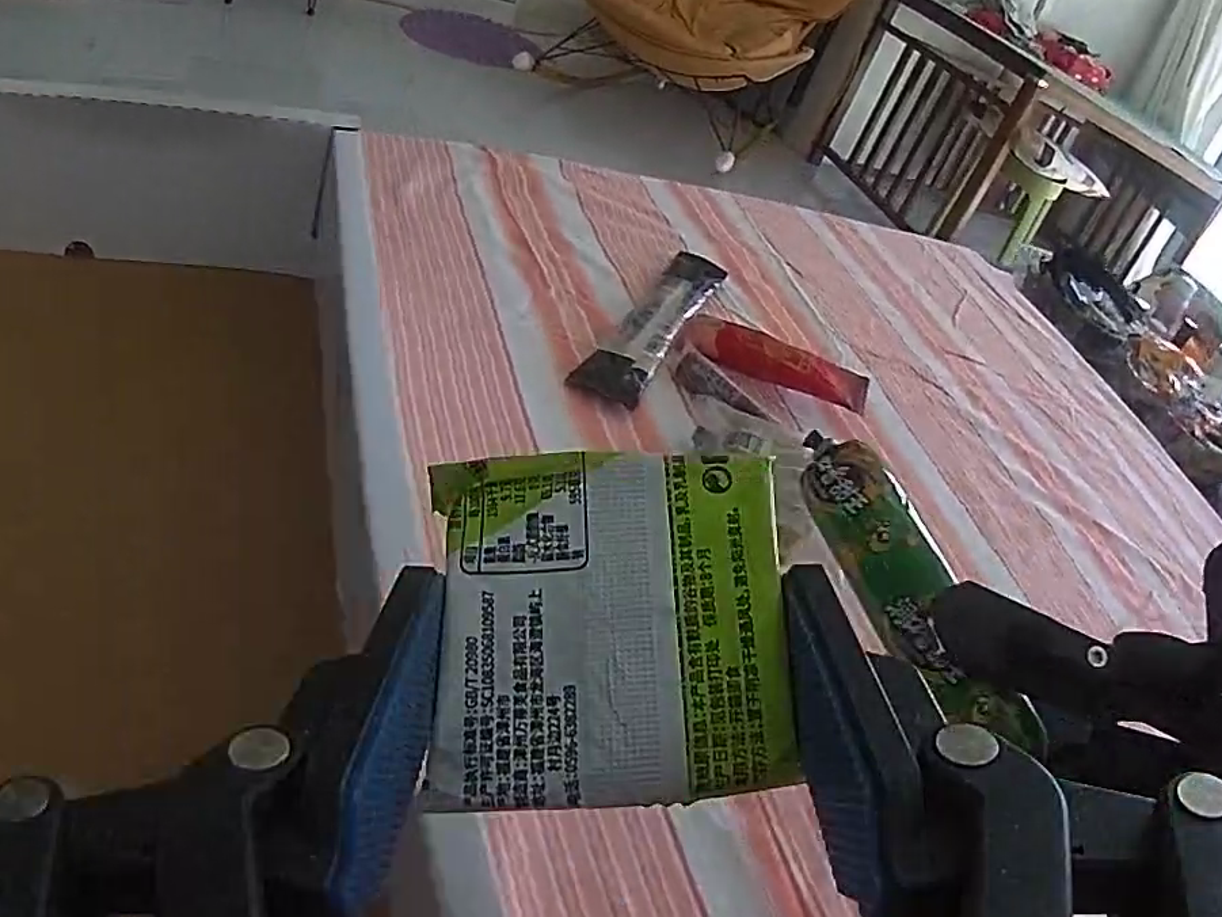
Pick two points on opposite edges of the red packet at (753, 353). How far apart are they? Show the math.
Actual size ≈ 12.9 cm
Endpoints: (688, 329), (866, 396)
Apparent size = √((866 − 688)² + (396 − 329)²) = 190 px
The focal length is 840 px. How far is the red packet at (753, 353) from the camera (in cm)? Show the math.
Depth = focal length × actual size ÷ apparent size = 840 × 12.9 ÷ 190 = 57.0 cm
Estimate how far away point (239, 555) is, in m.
0.320
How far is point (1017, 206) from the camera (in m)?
2.123
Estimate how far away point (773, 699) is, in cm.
10.1
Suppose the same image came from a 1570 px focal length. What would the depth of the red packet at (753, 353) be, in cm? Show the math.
Depth = focal length × actual size ÷ apparent size = 1570 × 12.9 ÷ 190 = 106.6 cm
